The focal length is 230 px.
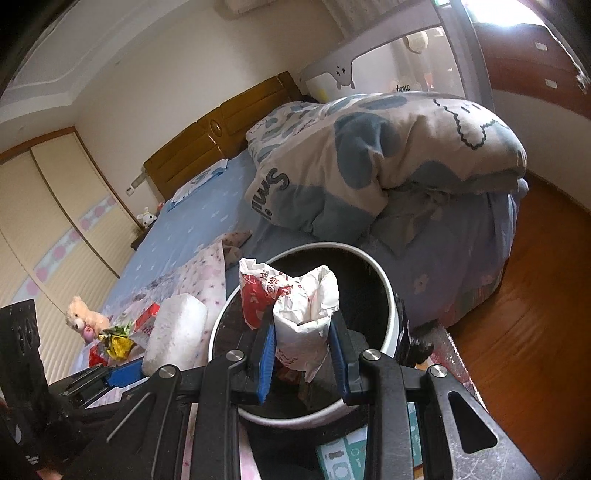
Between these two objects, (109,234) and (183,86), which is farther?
(109,234)

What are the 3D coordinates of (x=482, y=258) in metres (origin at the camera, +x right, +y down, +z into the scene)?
(0.417, 0.011, 0.398)

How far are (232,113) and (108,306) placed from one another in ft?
6.339

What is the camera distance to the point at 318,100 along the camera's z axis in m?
1.625

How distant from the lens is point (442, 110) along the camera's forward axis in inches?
10.37

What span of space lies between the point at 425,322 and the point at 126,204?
9.786ft

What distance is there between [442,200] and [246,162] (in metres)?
1.418

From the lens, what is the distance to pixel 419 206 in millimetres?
363

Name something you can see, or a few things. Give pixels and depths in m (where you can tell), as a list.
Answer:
- soft toy (83,318)
- bin (384,295): 0.183 m
- crumpled white wrapper (307,314): 0.112 m
- floor (536,314)

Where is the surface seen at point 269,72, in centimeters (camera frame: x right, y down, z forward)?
(-30.1, -177.0, 168.7)

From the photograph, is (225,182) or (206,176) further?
(206,176)

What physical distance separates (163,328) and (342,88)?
146.8 cm

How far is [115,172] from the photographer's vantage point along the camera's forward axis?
185.6 cm

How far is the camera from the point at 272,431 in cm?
15.9

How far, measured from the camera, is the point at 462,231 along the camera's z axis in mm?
375

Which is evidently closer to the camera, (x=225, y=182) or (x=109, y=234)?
(x=225, y=182)

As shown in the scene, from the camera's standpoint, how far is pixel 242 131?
1.937 m

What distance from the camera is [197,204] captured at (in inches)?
52.03
